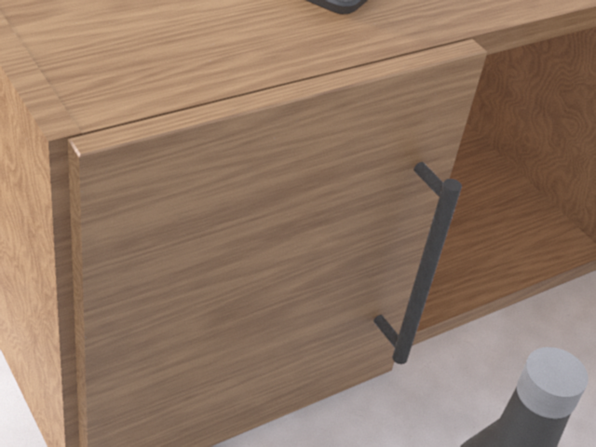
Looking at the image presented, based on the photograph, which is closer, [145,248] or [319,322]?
[145,248]

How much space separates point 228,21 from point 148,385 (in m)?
0.221

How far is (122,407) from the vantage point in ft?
1.994

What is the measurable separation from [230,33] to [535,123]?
0.434 meters

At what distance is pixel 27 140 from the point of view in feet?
1.627

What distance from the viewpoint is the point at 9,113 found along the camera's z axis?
0.512 m

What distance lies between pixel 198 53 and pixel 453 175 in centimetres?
44.2

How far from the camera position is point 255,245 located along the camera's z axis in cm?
57.3

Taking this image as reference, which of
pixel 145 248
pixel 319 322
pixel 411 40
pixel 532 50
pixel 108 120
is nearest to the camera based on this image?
pixel 108 120

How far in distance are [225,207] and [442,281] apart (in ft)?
1.083

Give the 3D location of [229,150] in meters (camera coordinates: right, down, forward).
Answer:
(-0.035, -0.037, 0.510)

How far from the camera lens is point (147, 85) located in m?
0.505

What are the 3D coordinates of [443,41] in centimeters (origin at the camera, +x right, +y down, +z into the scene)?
(8.3, -10.3, 57.0)

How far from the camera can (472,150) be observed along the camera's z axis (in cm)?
95.6

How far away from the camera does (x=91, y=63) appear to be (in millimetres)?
512

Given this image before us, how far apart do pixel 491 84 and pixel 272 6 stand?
41.5 centimetres

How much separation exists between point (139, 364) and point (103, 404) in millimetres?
34

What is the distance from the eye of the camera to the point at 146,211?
50.7 cm

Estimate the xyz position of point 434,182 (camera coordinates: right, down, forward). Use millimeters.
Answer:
(81, -24, 594)

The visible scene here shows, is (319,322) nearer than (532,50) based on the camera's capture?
Yes

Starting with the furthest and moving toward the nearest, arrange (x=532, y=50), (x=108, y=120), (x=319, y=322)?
1. (x=532, y=50)
2. (x=319, y=322)
3. (x=108, y=120)

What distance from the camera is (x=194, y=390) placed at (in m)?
0.637

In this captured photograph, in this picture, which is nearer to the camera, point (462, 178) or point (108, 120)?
point (108, 120)
